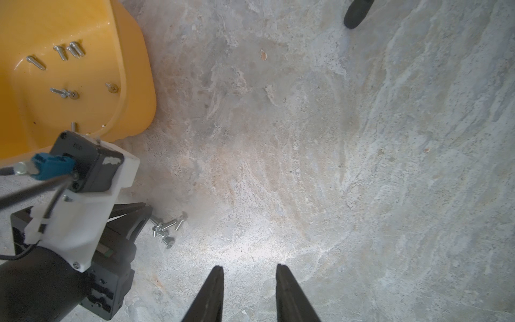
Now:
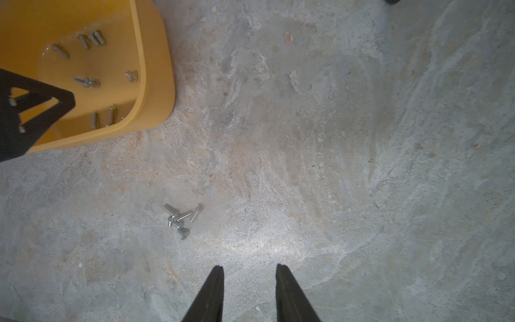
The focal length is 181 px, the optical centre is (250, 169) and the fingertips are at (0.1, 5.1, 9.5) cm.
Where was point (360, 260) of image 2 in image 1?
[337, 258]
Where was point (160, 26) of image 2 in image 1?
[141, 40]
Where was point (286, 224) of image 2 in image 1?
[268, 228]
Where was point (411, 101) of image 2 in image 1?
[372, 112]
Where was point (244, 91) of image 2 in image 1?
[224, 103]
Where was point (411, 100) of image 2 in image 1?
[372, 111]
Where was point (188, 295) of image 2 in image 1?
[174, 305]
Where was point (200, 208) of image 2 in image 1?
[185, 216]
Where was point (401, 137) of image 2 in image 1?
[365, 144]
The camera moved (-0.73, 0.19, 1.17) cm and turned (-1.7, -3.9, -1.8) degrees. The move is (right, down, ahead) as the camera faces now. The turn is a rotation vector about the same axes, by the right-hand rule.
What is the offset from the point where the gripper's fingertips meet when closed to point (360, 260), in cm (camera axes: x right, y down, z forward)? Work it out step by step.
In image 1: (337, 258)
Lens distortion: small
Without the rotation = (337, 258) rotated by (1.7, 3.9, 1.8) degrees = (348, 257)
Parallax in x = 348 − 360 = -12 px
Pixels from centre = 348 − 250 = 98 px
Depth = (focal length × move right − pixels from centre × move ahead) ÷ parallax = (181 × (-0.73) − 98 × 1.17) ÷ (-12) = (-132.13 − 114.66) ÷ (-12) = -246.79 ÷ (-12) = 20.6 cm
Right of the camera ≈ 12.7 cm
Down from the camera ≈ 9.6 cm
From the fingertips = (right, down, depth) − fingertips = (12.7, 9.6, 20.6) − (0.1, 5.1, 9.5) = (12.6, 4.5, 11.1) cm
Is that point where the fingertips would close? no
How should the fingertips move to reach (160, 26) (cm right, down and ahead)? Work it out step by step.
In image 1: (141, 40)
Lens distortion: small, but non-square pixels can throw off triangulation
Depth ≈ 21.2 cm
Right of the camera ≈ -10.5 cm
Down from the camera ≈ -15.7 cm
From the fingertips = (right, down, depth) − fingertips = (-10.5, -15.7, 21.2) − (0.1, 5.1, 9.5) = (-10.6, -20.8, 11.7) cm
Is that point where the fingertips would close? no
